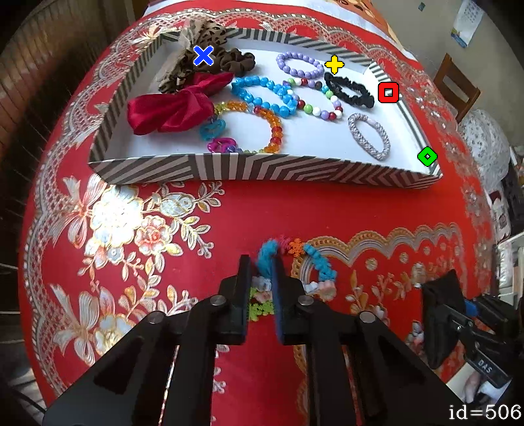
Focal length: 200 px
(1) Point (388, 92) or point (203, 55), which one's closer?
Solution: point (203, 55)
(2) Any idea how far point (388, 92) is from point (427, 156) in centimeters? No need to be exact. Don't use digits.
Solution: twelve centimetres
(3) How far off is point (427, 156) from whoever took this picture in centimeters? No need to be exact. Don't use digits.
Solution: seventeen centimetres
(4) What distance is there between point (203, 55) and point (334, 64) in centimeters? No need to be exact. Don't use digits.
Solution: twenty-one centimetres
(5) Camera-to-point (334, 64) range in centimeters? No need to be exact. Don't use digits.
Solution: twenty-four centimetres
